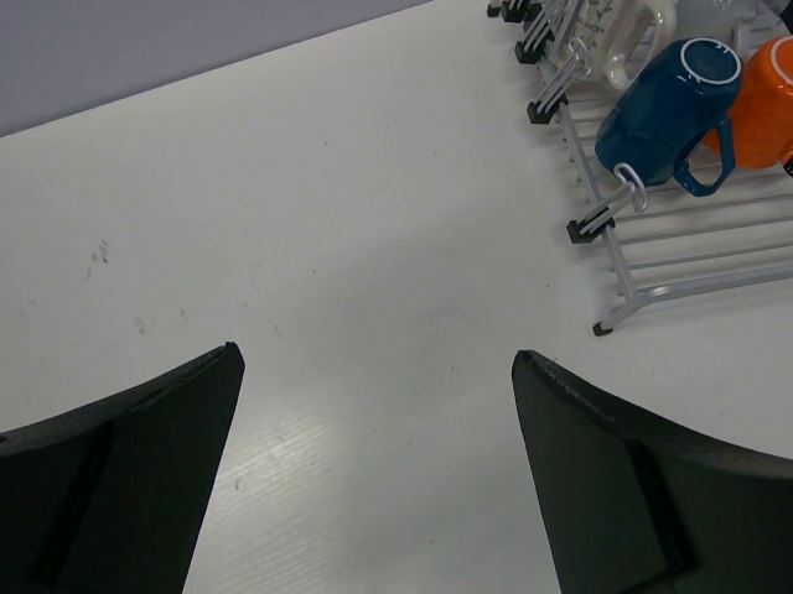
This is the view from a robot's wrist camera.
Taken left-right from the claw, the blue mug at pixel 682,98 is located 22.7 centimeters right.
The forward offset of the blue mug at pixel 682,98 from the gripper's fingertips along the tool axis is 28.2 centimeters.
